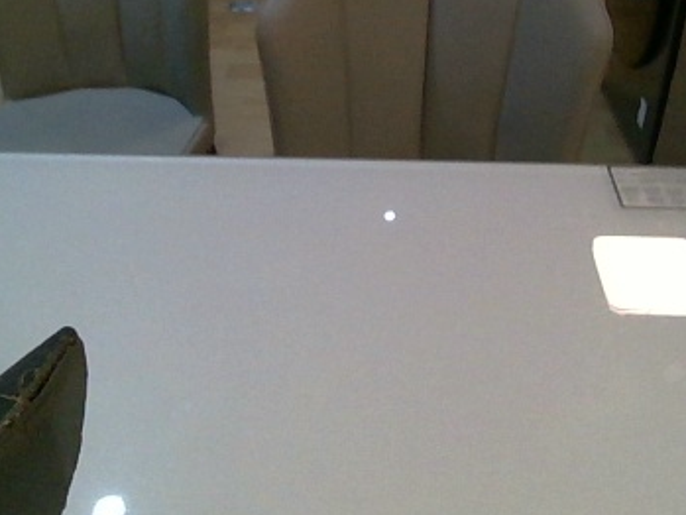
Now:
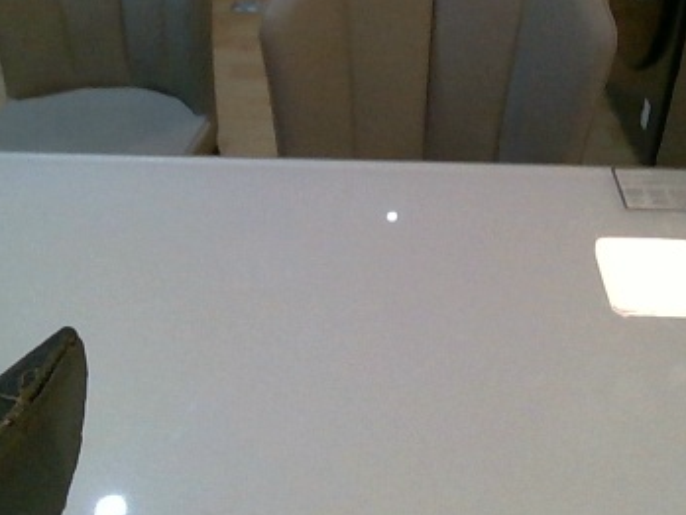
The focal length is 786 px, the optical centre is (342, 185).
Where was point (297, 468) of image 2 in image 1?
[294, 467]
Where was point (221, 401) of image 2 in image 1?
[218, 401]
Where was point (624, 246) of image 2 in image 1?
[621, 244]
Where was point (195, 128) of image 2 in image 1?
[192, 128]
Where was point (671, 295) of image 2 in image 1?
[668, 294]
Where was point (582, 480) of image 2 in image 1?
[578, 478]
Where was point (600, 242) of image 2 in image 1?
[597, 241]
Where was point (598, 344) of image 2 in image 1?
[594, 342]
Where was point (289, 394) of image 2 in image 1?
[286, 393]
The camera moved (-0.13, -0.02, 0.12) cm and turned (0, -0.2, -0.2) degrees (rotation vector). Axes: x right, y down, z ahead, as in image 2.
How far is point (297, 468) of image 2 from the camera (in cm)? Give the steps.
Match in image 1: (294, 467)
Lens distortion: small
Corrected for the turn = (294, 467) rotated by (0, 0.2, 0.2) degrees = (296, 467)
Disparity in x = 296 - 297 = -1 px, too small to triangulate
Estimated depth ≈ 50.6 cm
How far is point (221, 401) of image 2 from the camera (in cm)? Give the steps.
Match in image 1: (218, 401)
Lens distortion: small
Corrected for the turn = (218, 401) rotated by (0, 0.2, 0.2) degrees = (220, 400)
Disparity in x = 220 - 221 = -1 px, too small to triangulate
Estimated depth ≈ 55.7 cm
